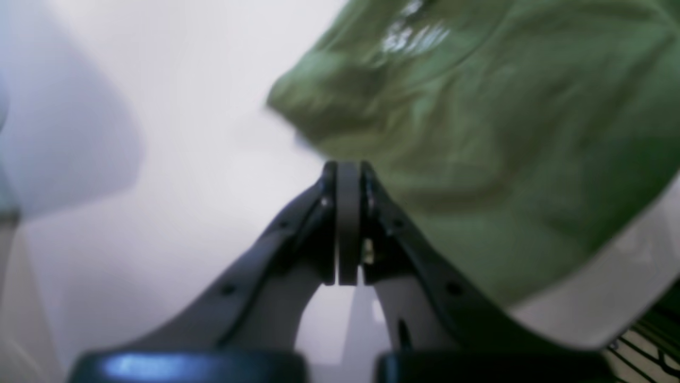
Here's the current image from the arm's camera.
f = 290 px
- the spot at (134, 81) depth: 22.8 centimetres
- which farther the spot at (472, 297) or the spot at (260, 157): the spot at (260, 157)
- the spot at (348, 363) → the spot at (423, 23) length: 23.2 centimetres
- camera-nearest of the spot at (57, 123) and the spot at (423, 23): the spot at (423, 23)
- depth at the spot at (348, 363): 19.9 centimetres
